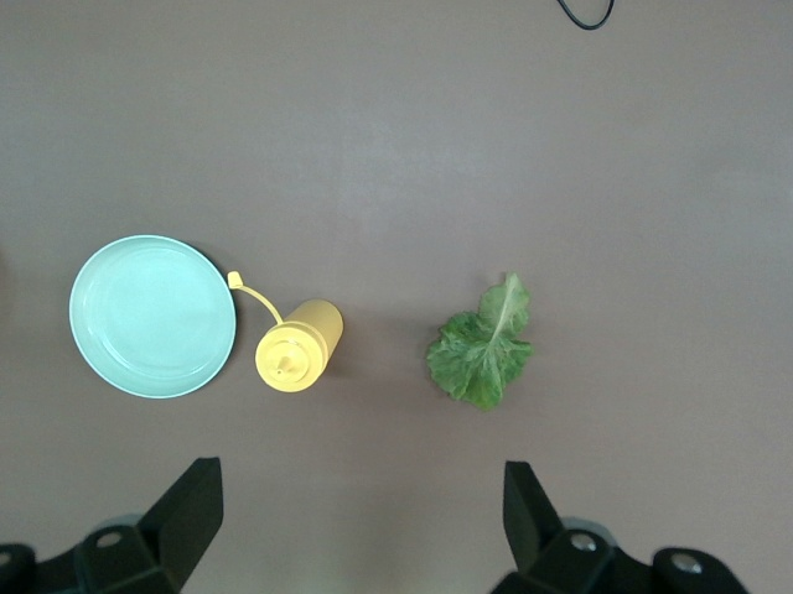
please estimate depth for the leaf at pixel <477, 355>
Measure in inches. Around 23.0 in.
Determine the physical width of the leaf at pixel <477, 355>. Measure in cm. Around 14.5 cm.
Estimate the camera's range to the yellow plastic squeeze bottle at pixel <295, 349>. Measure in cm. Around 42.5 cm.
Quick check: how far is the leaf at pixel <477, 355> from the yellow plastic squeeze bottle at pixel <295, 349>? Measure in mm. Around 246 mm.
